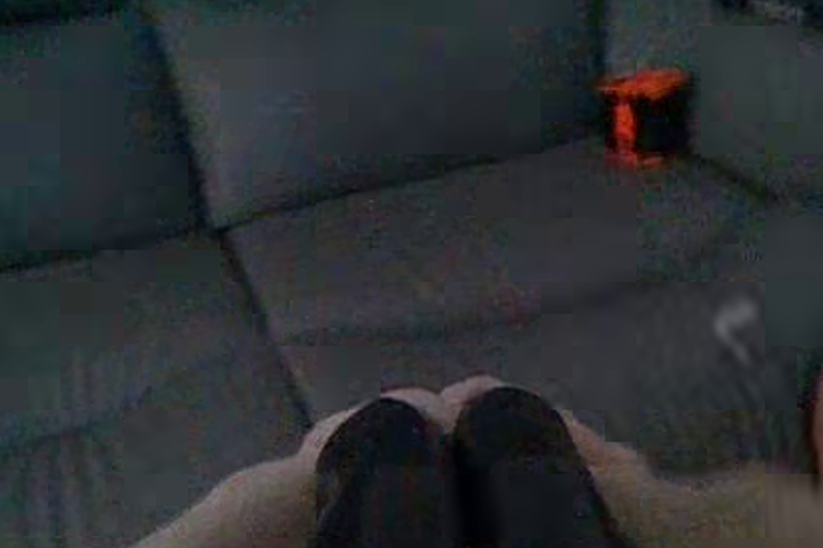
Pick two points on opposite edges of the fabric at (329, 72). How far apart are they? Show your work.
Physical size ≈ 51.5 cm
Edges: (185, 108), (591, 8)
Apparent size = √((591 - 185)² + (108 - 8)²) = 418 px
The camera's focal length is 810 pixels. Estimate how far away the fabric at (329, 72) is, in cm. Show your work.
Depth = focal length · physical size / apparent size = 810 · 51.5 / 418 = 99.8 cm
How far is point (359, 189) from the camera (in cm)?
94.3
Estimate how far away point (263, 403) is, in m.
0.627
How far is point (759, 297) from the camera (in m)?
0.714
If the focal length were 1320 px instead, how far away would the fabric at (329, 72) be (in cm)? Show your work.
Depth = focal length · physical size / apparent size = 1320 · 51.5 / 418 = 162.6 cm
